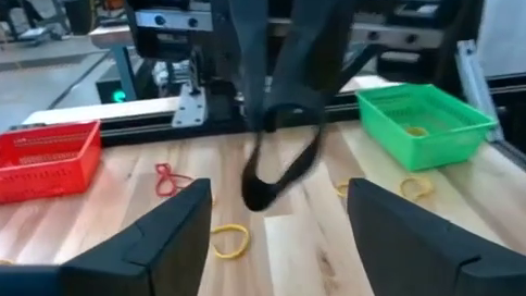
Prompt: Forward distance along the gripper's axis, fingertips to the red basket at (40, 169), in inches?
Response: 11.6

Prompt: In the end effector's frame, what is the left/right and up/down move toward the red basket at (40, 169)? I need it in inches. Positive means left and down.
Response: (+10.7, +5.2)

